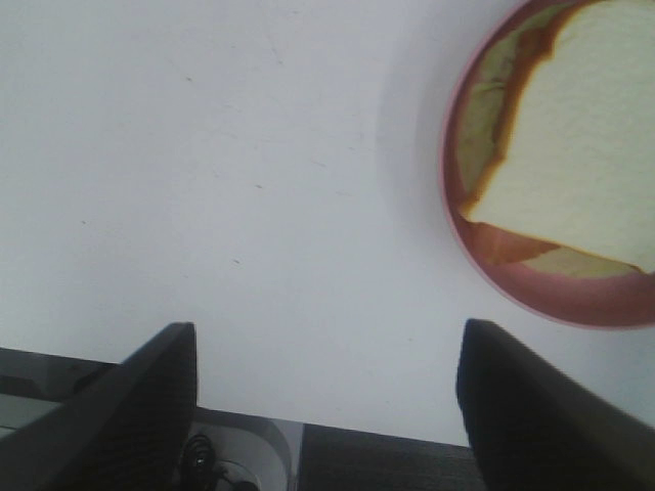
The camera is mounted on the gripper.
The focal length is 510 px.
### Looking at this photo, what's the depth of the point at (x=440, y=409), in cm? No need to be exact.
That's 35 centimetres.

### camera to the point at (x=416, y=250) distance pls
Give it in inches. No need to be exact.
Maybe 13 inches.

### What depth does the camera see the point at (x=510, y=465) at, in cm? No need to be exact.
It's about 10 centimetres away.

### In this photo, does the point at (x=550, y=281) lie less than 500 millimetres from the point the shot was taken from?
Yes

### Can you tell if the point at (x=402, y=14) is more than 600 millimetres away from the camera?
No

